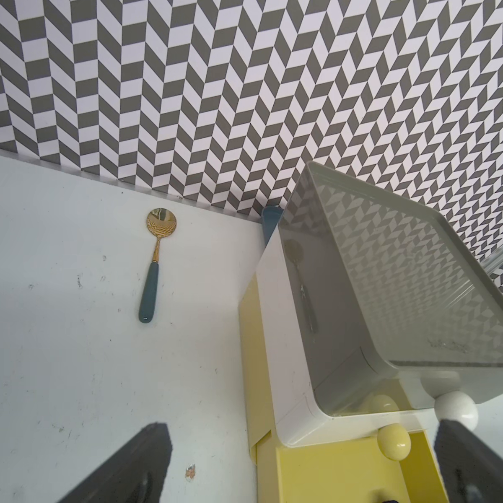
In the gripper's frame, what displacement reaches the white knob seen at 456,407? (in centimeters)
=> right 12.1, down 8.9 and forward 7.8
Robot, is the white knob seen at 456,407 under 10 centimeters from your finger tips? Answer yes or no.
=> no
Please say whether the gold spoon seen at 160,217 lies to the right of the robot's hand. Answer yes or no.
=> no
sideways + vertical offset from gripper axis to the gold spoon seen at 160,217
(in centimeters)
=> left 19.3 and down 3.8
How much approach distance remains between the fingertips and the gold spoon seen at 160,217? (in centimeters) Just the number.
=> 34.5
